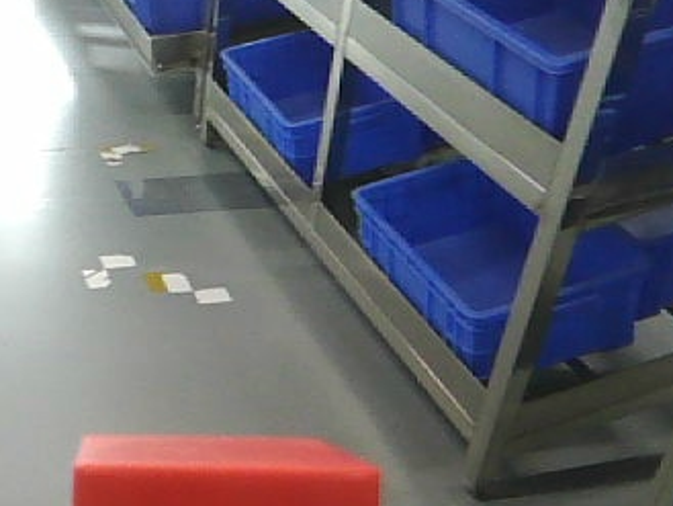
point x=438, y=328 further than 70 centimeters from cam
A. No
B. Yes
B.

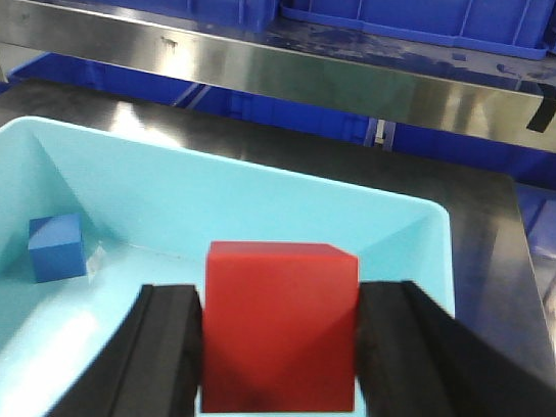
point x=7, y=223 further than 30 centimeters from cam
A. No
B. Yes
B.

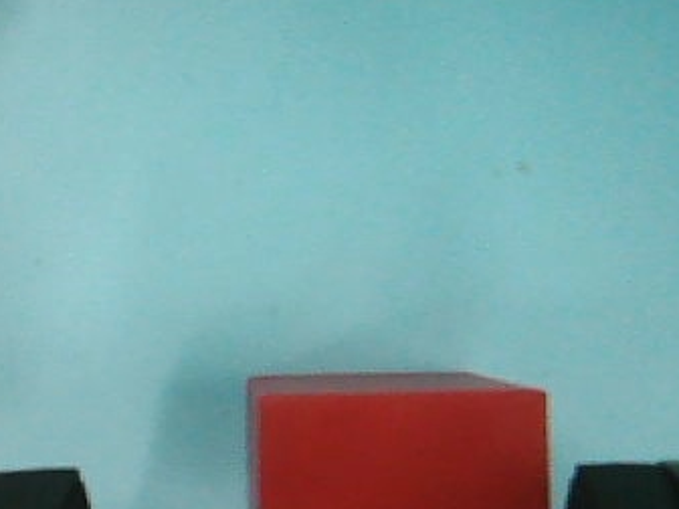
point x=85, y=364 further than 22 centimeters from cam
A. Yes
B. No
B.

